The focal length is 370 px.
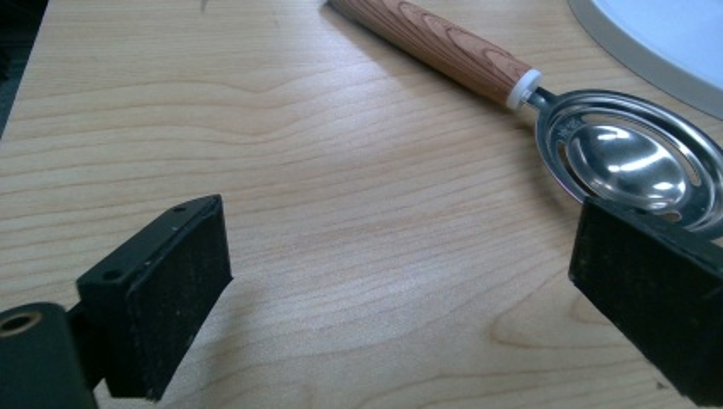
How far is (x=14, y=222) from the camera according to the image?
4.51 inches

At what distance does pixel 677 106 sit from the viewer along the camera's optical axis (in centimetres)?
17.6

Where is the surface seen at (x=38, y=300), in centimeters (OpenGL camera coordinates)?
(-9.0, -2.7, -10.2)

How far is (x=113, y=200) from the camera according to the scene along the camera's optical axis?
12.2 cm

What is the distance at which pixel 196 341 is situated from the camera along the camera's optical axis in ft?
0.327

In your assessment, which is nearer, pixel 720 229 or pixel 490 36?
pixel 720 229

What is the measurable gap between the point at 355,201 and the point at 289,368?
0.057 metres

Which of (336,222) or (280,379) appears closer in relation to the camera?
(280,379)

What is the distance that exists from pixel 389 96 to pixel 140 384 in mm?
136

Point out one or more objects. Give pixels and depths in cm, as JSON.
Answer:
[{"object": "strainer", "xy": [626, 161], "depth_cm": 13.7}]

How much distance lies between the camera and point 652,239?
7.1cm

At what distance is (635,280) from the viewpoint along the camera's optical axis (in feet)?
0.246

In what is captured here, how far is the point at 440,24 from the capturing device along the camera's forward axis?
6.40 inches

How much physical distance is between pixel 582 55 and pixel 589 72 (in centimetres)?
1.5

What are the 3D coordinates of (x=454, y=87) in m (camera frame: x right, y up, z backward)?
(0.042, 0.053, -0.169)

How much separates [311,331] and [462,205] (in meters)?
0.068

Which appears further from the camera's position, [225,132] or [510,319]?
[225,132]

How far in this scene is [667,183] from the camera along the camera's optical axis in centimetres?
13.4
